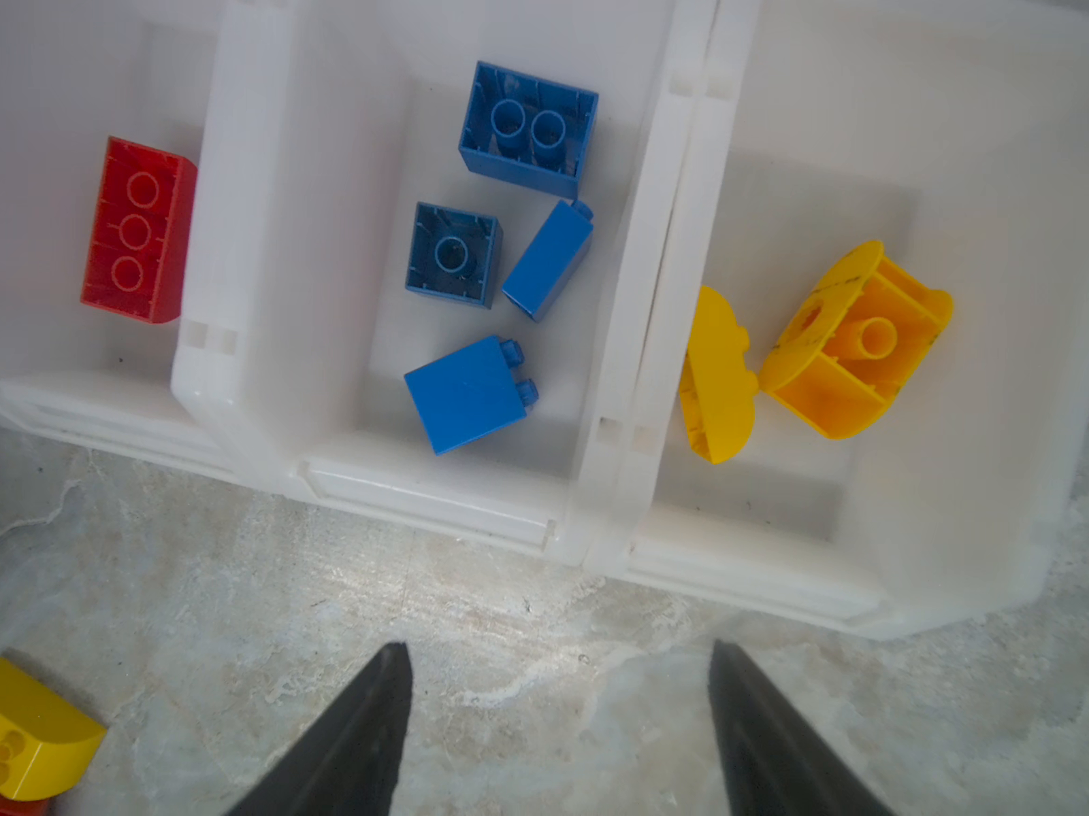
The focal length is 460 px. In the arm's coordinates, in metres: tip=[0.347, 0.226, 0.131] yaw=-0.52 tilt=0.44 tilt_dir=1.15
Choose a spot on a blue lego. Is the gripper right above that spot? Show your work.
Blue lego: at (528, 126)
Where the gripper would land: (565, 551)
Error right in the image ≈ -0.015 m
Error up in the image ≈ 0.151 m
Image right, in the arm's axes = (cos(yaw), sin(yaw)) = (cos(-0.52), sin(-0.52)) = (0.868, -0.497)
Image up, in the arm's axes = (-sin(yaw), cos(yaw)) = (0.497, 0.868)
Move = error right × image right + error up × image up = -0.015 × (0.868, -0.497) + 0.151 × (0.497, 0.868) = (0.062, 0.139) m
Goal = tip + move = (0.347, 0.226) + (0.062, 0.139) = (0.409, 0.365) m
Length of the move = √(0.062² + 0.139²) = 0.152 m
Lined up (within 0.02 m)? 0.152 ≥ 0.02, so no
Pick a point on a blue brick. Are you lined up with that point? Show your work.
Blue brick: at (550, 259)
Where the gripper would land: (565, 551)
Error right in the image ≈ -0.006 m
Error up in the image ≈ 0.099 m
Image right, in the arm's axes = (cos(yaw), sin(yaw)) = (cos(-0.52), sin(-0.52)) = (0.868, -0.497)
Image up, in the arm's axes = (-sin(yaw), cos(yaw)) = (0.497, 0.868)
Move = error right × image right + error up × image up = -0.006 × (0.868, -0.497) + 0.099 × (0.497, 0.868) = (0.044, 0.089) m
Goal = tip + move = (0.347, 0.226) + (0.044, 0.089) = (0.391, 0.315) m
Length of the move = √(0.044² + 0.089²) = 0.099 m
Lined up (within 0.02 m)? 0.099 ≥ 0.02, so no
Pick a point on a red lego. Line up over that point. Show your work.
Red lego: at (147, 182)
Where the gripper would land: (565, 551)
Error right in the image ≈ -0.171 m
Error up in the image ≈ 0.134 m
Image right, in the arm's axes = (cos(yaw), sin(yaw)) = (cos(-0.52), sin(-0.52)) = (0.868, -0.497)
Image up, in the arm's axes = (-sin(yaw), cos(yaw)) = (0.497, 0.868)
Move = error right × image right + error up × image up = -0.171 × (0.868, -0.497) + 0.134 × (0.497, 0.868) = (-0.082, 0.201) m
Goal = tip + move = (0.347, 0.226) + (-0.082, 0.201) = (0.265, 0.427) m
Length of the move = √((-0.082)² + 0.201²) = 0.217 m
Lined up already (within 0.02 m)? 0.217 ≥ 0.02, so no
